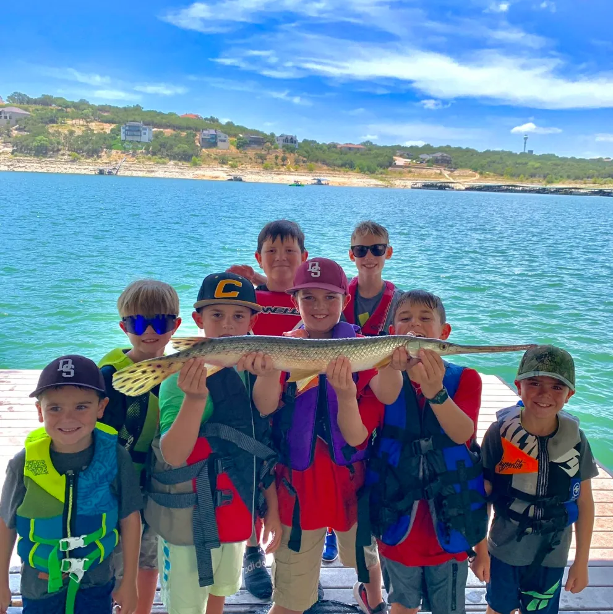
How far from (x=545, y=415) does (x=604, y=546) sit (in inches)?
77.0

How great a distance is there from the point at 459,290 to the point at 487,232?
25.3m

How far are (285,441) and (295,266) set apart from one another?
5.67 ft

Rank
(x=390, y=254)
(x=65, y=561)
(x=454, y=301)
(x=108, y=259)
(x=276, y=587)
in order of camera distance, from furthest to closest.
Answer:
(x=108, y=259) → (x=454, y=301) → (x=390, y=254) → (x=276, y=587) → (x=65, y=561)

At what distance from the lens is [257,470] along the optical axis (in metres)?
2.62

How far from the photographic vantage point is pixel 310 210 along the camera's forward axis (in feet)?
193

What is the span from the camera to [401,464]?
2.58 m

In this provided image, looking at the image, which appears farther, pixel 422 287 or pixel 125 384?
pixel 422 287

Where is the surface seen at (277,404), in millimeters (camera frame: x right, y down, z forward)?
(-170, 571, 2684)

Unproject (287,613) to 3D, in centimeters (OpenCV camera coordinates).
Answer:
(-11, 184, 275)

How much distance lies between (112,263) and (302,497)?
24.2 metres

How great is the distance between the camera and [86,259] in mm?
24844

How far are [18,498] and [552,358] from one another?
2.95 meters

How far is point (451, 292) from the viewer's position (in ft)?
67.5

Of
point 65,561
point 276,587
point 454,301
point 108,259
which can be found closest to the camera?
point 65,561

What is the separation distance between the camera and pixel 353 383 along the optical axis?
2488mm

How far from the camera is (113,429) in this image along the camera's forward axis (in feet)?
8.26

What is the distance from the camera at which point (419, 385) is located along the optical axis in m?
2.65

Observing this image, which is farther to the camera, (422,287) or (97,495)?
(422,287)

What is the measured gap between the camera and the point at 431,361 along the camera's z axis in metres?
2.43

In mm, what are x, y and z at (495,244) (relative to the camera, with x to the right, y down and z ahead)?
(14827, -4934, 35969)

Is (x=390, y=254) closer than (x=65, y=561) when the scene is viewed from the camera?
No

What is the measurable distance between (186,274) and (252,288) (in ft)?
68.6
